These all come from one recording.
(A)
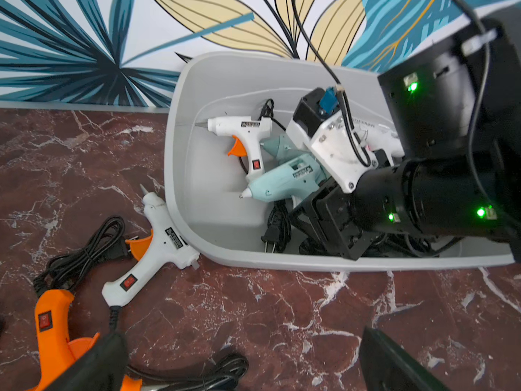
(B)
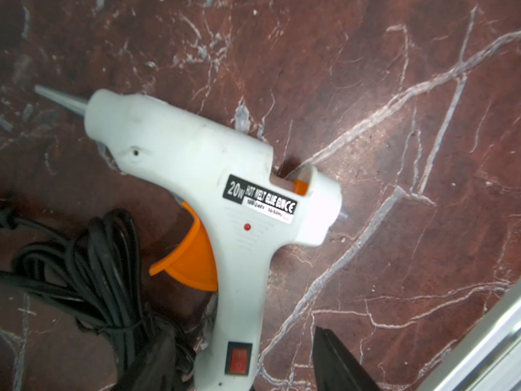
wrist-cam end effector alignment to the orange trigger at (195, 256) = Left by 21 mm and up by 18 mm.
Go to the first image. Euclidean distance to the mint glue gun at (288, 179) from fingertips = 249 mm.
